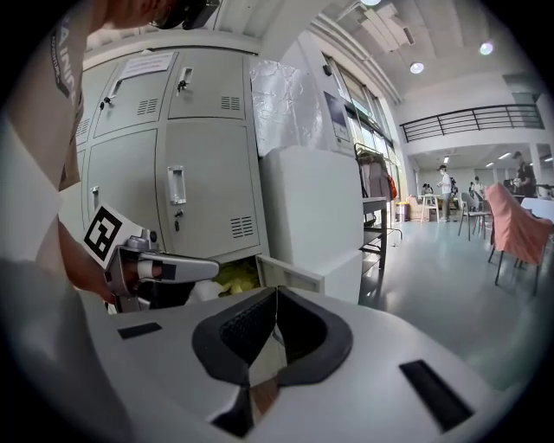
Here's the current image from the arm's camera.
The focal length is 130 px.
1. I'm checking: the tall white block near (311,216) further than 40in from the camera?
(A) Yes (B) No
(B)
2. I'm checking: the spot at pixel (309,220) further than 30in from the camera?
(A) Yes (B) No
(B)
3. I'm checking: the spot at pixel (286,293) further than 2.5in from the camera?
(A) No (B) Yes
(B)
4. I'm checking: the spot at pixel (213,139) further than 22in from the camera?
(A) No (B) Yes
(A)
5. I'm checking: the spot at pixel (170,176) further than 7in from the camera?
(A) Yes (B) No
(A)
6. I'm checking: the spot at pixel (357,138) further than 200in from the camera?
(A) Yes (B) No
(B)
